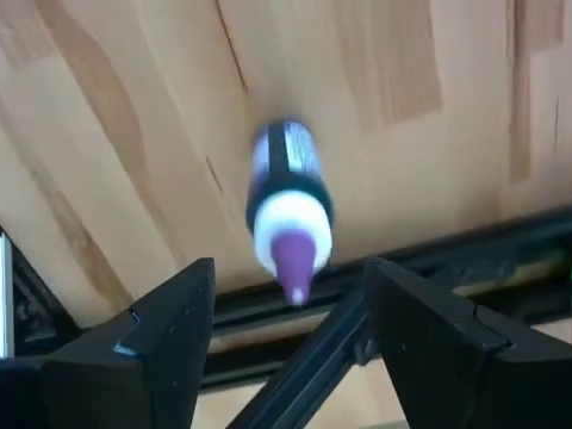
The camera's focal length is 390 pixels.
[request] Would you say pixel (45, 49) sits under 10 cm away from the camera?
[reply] No
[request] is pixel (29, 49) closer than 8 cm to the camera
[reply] No
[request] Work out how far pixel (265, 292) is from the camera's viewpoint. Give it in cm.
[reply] 26.6 cm
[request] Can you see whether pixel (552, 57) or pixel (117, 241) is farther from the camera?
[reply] Pixel (117, 241)
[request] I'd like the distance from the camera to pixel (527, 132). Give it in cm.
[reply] 21.7 cm
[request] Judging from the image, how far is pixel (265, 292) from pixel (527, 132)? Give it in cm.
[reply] 18.1 cm
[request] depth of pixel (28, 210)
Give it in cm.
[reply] 23.5 cm
